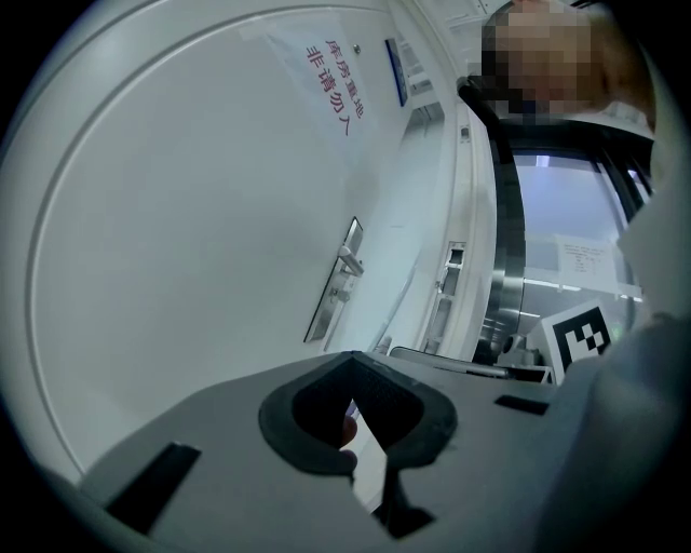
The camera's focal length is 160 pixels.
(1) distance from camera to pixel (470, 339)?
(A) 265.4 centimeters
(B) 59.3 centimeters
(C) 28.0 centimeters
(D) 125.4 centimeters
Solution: (C)
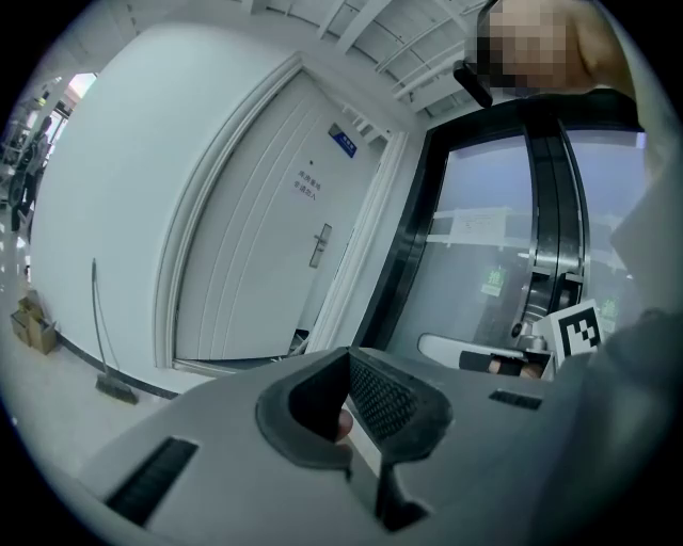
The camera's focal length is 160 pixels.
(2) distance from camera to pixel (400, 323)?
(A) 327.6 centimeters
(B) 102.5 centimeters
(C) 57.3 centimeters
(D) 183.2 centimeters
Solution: (B)
